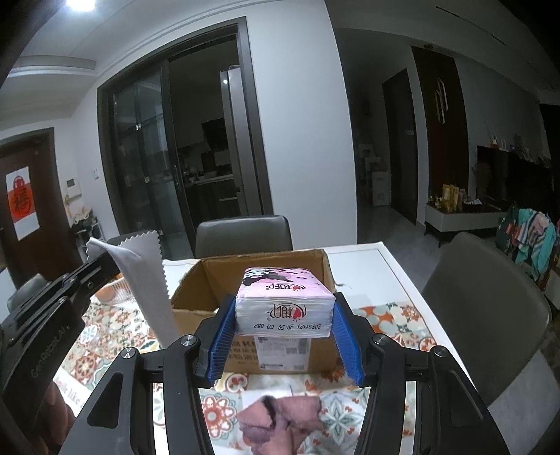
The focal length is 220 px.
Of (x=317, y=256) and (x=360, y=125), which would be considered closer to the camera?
(x=317, y=256)

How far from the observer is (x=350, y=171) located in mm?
1338

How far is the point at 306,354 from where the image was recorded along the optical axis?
268mm

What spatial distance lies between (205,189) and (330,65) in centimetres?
288.9

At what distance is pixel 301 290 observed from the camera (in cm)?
10.8

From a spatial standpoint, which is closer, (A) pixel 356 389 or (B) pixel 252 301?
(B) pixel 252 301

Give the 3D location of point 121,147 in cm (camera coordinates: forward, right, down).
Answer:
(144.8, -149.5, -87.4)

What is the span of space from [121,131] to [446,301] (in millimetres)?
2413

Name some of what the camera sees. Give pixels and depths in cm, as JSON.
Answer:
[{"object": "pink tissue pack", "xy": [283, 297], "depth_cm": 10.3}, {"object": "thin grey cloth", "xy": [139, 276], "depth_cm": 13.0}, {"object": "pink towel", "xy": [280, 417], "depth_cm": 20.7}]

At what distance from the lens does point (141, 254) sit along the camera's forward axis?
0.135m

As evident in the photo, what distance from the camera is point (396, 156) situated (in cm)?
280.9

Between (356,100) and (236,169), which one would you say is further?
(356,100)

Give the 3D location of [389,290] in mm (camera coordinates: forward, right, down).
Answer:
(450, 246, 114)

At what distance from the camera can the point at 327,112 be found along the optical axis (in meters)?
1.188

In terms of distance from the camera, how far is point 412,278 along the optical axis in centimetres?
154.2

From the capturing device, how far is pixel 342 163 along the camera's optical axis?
132.0 centimetres

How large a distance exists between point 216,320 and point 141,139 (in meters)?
2.010

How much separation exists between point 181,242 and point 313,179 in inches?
49.81
